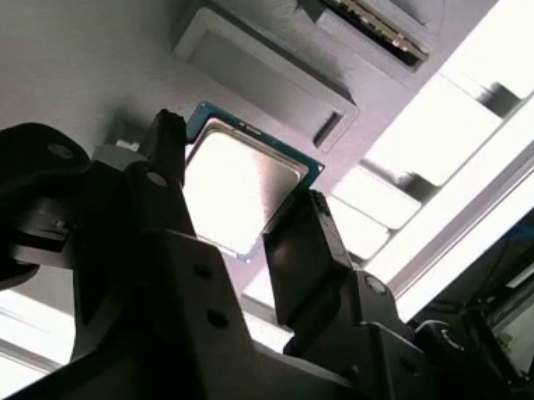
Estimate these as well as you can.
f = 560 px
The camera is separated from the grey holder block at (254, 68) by 16 centimetres.
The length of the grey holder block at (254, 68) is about 6 centimetres.
